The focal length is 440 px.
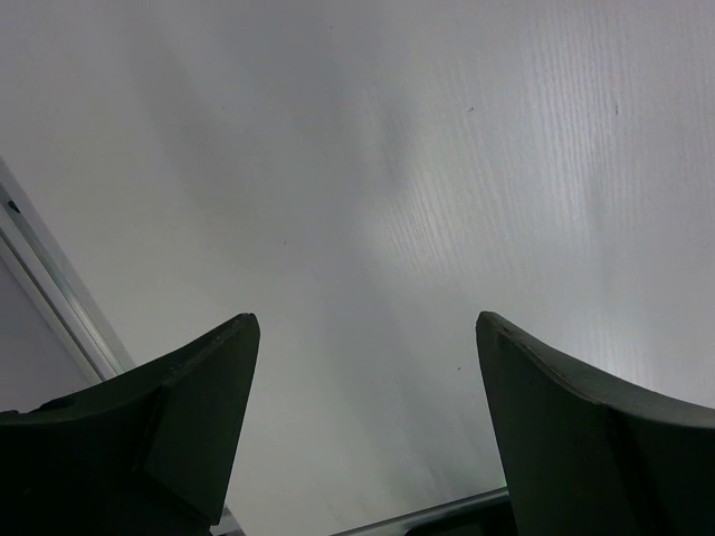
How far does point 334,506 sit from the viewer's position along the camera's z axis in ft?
1.20

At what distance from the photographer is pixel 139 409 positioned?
0.07 m

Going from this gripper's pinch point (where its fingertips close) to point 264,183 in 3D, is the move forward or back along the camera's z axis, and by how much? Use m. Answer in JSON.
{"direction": "forward", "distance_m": 0.113}

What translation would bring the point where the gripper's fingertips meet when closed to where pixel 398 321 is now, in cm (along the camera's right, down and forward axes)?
(2.3, 1.7, 15.2)

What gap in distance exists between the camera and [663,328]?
1.025ft

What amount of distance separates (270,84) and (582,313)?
0.25 meters

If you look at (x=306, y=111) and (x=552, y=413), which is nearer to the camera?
(x=552, y=413)

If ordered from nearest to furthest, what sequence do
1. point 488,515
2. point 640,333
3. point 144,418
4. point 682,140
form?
point 144,418
point 682,140
point 640,333
point 488,515

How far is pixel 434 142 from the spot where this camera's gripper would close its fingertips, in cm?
14.9

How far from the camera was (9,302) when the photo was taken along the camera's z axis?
12.21 inches

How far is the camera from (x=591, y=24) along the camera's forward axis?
0.774 feet

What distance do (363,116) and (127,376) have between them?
0.656ft

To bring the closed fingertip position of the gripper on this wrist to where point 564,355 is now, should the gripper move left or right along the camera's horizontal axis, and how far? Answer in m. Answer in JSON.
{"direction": "right", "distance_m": 0.045}

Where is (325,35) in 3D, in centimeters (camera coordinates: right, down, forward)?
(-2.0, -12.6, 23.3)

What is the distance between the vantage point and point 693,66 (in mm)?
246

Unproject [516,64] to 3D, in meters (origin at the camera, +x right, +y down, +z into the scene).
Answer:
(0.086, -0.115, 0.242)

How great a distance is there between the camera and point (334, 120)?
250mm

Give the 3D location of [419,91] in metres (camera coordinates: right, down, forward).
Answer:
(0.032, -0.101, 0.246)

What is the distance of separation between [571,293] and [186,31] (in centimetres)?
28.6

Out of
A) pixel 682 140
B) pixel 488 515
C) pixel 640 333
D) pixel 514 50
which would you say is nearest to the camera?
pixel 514 50

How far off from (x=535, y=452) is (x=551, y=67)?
0.22 m

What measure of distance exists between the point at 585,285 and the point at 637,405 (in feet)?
0.82

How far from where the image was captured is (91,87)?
0.24m

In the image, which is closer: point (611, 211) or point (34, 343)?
point (611, 211)

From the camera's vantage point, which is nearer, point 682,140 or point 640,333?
point 682,140

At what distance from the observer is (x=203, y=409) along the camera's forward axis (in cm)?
10.0

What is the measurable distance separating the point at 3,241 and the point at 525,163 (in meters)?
0.35
